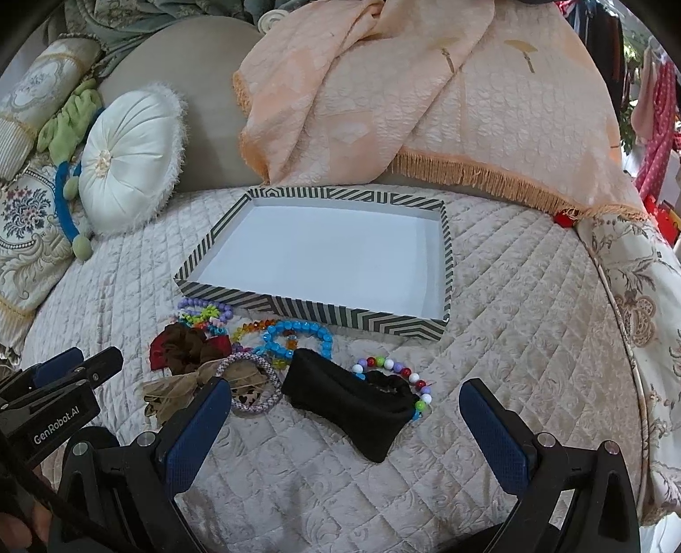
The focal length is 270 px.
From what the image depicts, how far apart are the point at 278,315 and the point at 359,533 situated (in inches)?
9.24

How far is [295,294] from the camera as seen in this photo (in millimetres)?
316

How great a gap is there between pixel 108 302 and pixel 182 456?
444 mm

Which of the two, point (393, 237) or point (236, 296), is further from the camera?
point (393, 237)

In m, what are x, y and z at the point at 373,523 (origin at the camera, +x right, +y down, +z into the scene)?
(0.026, 0.188, 0.145)

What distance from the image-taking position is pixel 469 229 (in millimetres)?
390

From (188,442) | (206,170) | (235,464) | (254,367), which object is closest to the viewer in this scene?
(188,442)

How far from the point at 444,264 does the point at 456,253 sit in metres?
0.05

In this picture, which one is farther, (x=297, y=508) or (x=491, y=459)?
(x=297, y=508)

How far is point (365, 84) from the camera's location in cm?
39.7

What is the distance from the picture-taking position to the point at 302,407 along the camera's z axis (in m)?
0.21

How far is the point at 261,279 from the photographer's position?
338 millimetres

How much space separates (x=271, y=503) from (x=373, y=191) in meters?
0.41

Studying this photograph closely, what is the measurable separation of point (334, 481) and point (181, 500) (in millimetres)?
148

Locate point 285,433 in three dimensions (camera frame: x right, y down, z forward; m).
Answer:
(-0.047, 0.133, 0.203)

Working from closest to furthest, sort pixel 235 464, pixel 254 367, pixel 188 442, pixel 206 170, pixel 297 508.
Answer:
1. pixel 188 442
2. pixel 297 508
3. pixel 235 464
4. pixel 254 367
5. pixel 206 170

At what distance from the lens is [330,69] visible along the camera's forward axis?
40.5 centimetres

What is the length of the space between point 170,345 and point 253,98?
48.2 centimetres

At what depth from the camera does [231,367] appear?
21.9 cm

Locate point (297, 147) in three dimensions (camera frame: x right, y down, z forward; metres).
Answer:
(-0.082, -0.255, 0.492)

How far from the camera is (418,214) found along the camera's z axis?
40.9 cm

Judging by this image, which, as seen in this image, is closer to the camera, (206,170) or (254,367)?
(254,367)

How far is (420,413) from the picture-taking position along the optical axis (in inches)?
8.22
